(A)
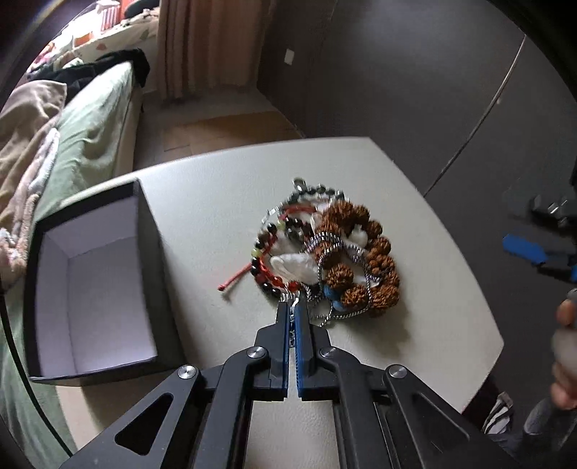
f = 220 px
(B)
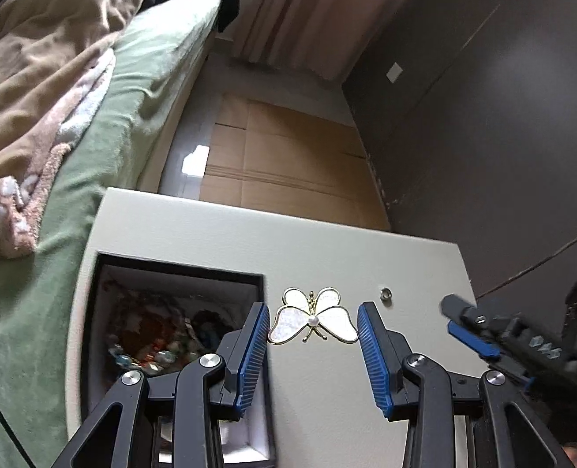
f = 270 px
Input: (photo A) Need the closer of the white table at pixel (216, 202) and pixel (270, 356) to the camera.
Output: Pixel (270, 356) is closer.
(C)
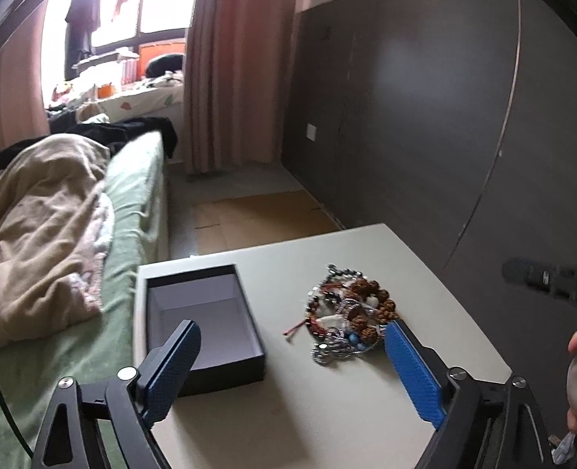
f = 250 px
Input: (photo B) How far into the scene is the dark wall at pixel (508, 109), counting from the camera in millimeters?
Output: Around 507 mm.
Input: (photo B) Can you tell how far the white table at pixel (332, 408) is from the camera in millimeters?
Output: Somewhere near 179 mm.
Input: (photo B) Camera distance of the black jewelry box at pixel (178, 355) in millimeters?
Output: Depth: 136 mm.
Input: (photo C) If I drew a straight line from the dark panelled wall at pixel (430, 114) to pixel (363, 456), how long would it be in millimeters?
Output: Roughly 835 mm in a straight line.
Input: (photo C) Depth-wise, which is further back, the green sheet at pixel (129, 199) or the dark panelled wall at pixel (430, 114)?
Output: The dark panelled wall is further.
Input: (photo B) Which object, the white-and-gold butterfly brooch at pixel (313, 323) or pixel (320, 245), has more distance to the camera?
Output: Probably pixel (320, 245).
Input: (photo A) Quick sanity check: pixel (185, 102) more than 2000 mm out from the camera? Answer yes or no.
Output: no
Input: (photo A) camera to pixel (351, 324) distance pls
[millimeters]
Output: 156 mm.
